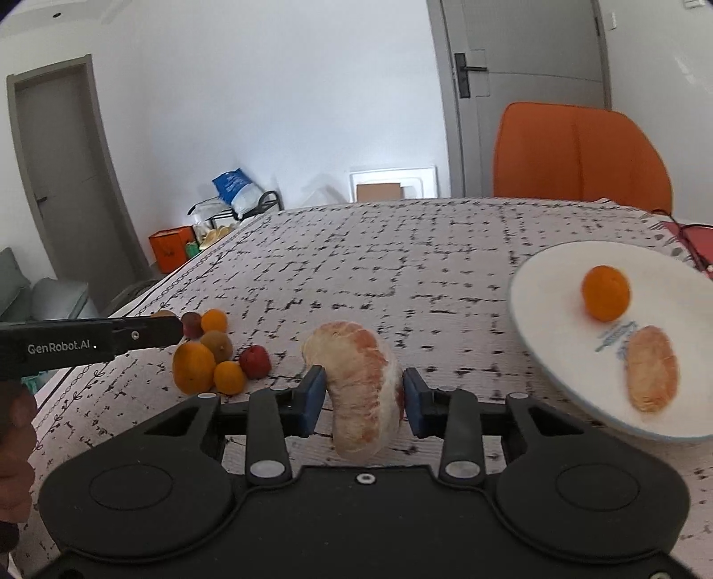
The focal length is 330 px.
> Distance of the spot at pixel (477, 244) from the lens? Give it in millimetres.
It's roughly 347 millimetres from the lens.
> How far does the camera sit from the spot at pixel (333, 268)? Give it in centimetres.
Close to 34 centimetres.
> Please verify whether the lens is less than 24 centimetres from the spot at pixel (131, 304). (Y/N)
N
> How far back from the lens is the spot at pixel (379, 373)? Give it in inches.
Maybe 5 inches.
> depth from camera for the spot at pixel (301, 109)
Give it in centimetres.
Somewhere near 160 centimetres.
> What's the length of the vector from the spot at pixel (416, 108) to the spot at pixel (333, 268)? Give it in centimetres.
I get 147 centimetres.
